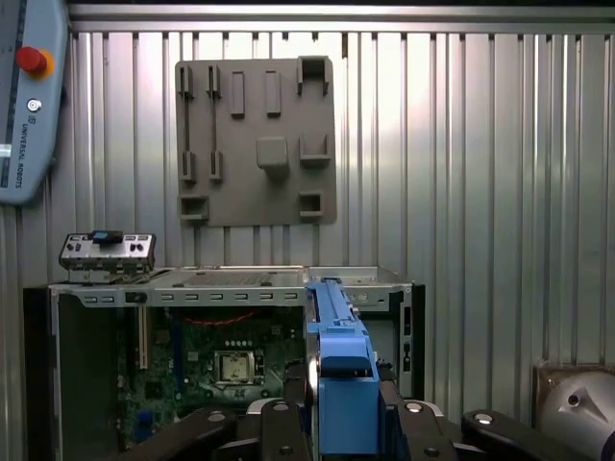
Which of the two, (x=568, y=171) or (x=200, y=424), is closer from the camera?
(x=200, y=424)

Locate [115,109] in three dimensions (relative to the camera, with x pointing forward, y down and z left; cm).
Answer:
(50.2, -16.7, 25.6)

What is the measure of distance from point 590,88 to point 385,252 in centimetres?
36.4

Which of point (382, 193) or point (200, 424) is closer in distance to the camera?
point (200, 424)

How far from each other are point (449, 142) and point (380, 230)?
0.153 metres

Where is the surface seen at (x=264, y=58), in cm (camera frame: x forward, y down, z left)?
(50.7, -23.7, 5.7)

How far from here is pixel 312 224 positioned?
0.511m

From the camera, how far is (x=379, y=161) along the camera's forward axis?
1.682 feet

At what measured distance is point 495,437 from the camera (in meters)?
0.098

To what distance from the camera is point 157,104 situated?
0.503 metres

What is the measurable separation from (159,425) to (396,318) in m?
0.355

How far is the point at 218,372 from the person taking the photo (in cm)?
49.4

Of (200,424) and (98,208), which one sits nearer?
(200,424)

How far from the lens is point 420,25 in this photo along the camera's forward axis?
20.03 inches

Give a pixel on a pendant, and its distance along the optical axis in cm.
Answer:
(24, 96), 46.4 cm

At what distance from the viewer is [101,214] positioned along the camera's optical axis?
1.663 ft

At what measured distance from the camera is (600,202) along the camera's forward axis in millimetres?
523

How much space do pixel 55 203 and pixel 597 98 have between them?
2.473 ft
